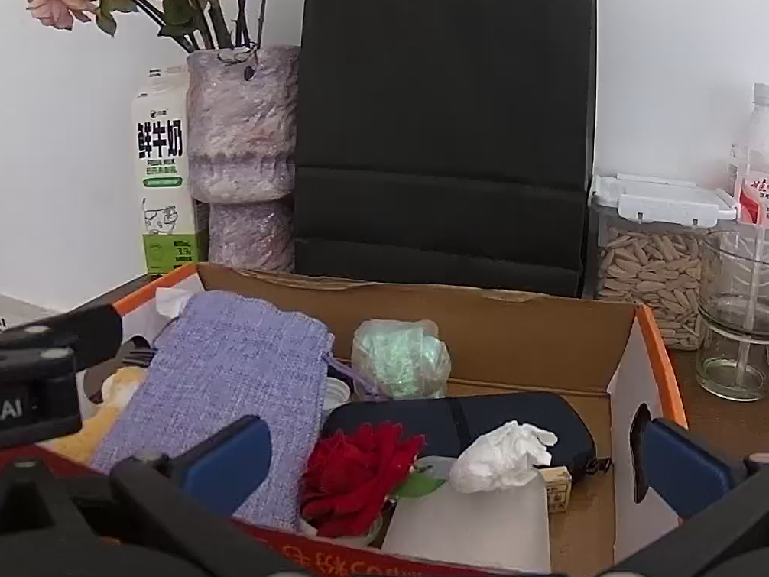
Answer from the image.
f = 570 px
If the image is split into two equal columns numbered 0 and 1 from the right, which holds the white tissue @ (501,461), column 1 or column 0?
column 0

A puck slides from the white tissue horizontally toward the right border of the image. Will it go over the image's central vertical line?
no

